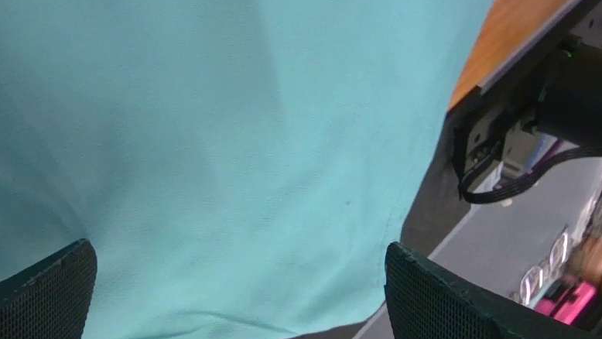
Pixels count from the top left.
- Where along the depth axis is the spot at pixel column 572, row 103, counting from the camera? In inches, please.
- 13.4 inches
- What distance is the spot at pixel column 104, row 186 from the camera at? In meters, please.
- 0.148 meters
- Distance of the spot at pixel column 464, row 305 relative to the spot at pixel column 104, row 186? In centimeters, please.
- 10.6 centimeters
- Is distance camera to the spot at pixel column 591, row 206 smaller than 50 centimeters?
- No
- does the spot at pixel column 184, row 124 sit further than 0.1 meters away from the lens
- Yes
